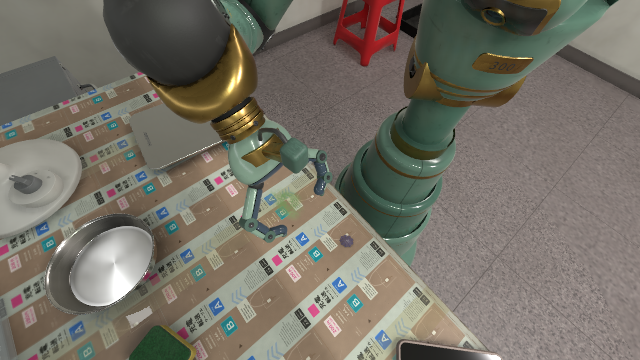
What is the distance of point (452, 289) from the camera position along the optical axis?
3.645ft

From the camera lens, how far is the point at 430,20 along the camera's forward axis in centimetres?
30.1

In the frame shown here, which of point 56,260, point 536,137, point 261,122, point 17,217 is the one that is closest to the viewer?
point 261,122

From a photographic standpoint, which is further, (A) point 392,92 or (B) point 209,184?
(A) point 392,92

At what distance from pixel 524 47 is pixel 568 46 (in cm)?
253.1

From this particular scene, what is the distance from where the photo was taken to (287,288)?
0.418m

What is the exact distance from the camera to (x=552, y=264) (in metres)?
1.187

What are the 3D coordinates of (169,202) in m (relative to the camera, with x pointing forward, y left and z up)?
(0.482, 0.287, -0.043)

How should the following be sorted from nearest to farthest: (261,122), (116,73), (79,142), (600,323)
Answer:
(261,122), (79,142), (600,323), (116,73)

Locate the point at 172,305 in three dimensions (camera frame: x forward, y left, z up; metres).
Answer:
(0.398, 0.232, -0.197)

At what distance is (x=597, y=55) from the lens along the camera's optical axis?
1853mm

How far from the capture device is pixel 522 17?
220mm

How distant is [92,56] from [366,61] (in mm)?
1568

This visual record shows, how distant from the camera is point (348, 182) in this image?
26.91 inches

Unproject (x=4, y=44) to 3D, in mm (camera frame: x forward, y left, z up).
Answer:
(1035, 1290, 554)

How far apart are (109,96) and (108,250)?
0.397 metres

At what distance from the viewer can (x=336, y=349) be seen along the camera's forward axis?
0.380m

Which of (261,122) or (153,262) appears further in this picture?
(153,262)

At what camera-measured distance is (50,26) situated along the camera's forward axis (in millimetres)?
1083

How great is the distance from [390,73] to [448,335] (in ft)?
5.761

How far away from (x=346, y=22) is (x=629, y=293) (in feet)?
7.197

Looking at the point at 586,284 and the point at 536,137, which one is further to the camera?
the point at 536,137

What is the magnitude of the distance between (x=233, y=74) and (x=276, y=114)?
4.802 ft
